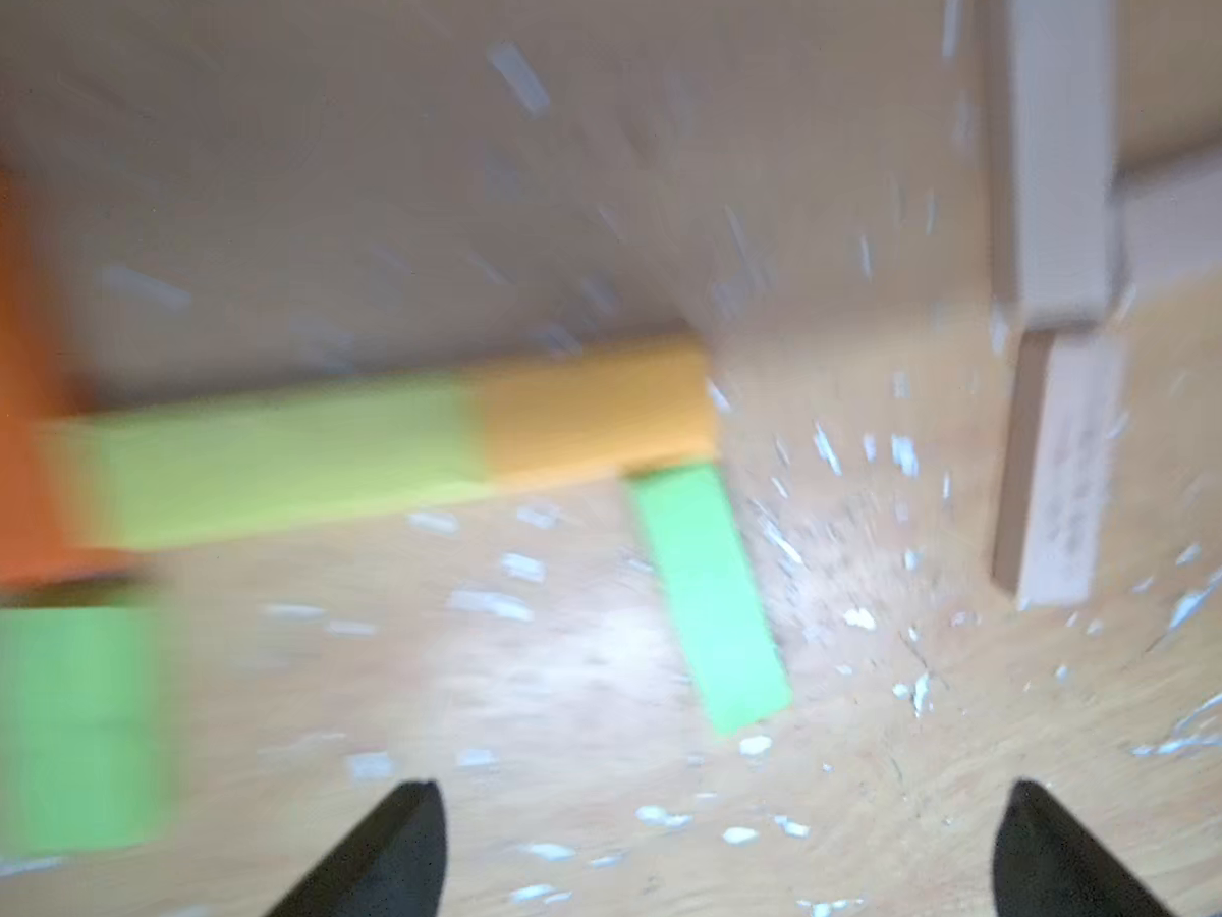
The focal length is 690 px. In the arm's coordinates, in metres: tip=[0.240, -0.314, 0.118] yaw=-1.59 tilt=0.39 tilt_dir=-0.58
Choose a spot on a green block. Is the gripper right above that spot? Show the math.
Green block: at (709, 594)
Going straight down, the gripper lands at: (626, 558)
Offset right in the image ≈ 0.022 m
Offset up in the image ≈ -0.008 m
Image right, in the arm's axes = (cos(yaw), sin(yaw)) = (cos(-1.59), sin(-1.59)) = (-0.019, -1.000)
Image up, in the arm's axes = (-sin(yaw), cos(yaw)) = (1.000, -0.019)
Move = offset right · image right + offset up · image up = 0.022 · (-0.019, -1.000) + (-0.008) · (1.000, -0.019) = (-0.008, -0.022) m
Target = tip + move = (0.240, -0.314) + (-0.008, -0.022) = (0.232, -0.336) m
Length of the move = √((-0.008)² + (-0.022)²) = 0.023 m
Lined up (within 0.02 m)? 0.023 ≥ 0.02, so no
